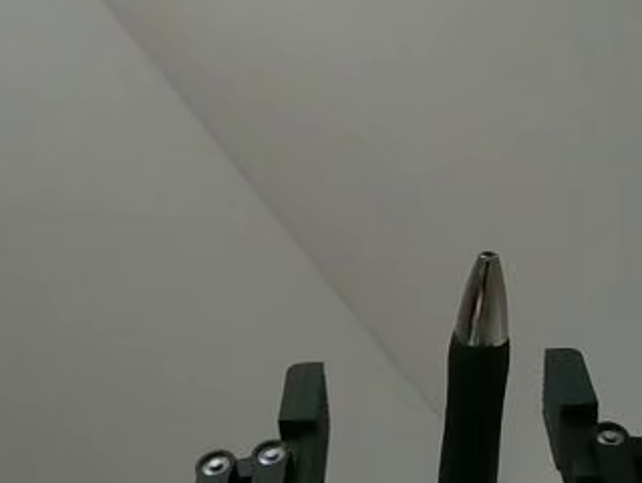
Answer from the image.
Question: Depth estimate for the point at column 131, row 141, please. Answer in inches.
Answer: 35.5in

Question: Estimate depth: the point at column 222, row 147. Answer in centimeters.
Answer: 91.0cm

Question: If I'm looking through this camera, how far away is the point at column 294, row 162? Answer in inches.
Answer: 29.5in

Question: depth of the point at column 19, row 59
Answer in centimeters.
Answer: 87.3cm

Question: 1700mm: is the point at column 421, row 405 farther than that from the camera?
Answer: No

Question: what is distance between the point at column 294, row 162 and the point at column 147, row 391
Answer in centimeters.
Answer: 29.0cm

